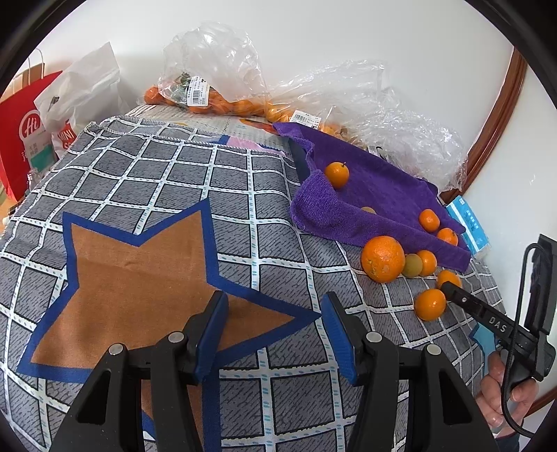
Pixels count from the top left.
1. How far off is point x=129, y=327 from whoever took this picture? Answer in a sentence.
I'd say 8.6 cm.
2. How far off is point x=219, y=319 from whoever took this picture? Answer in a sentence.
I'd say 9.3 cm.
3. How far off is point x=349, y=196 from whoever took this picture? Answer in a sentence.
I'd say 25.7 cm.
4. How far off is point x=427, y=164 from whoever took this picture? Answer in a sentence.
I'd say 38.2 cm.
5. How far off is point x=454, y=244 from whoever took this picture? Answer in a sentence.
I'd say 25.0 cm.
6. How far off is point x=446, y=293 from whoever took this picture? Answer in a sentence.
I'd say 17.7 cm.
7. Is point x=211, y=216 at less than 10 cm from the camera?
no
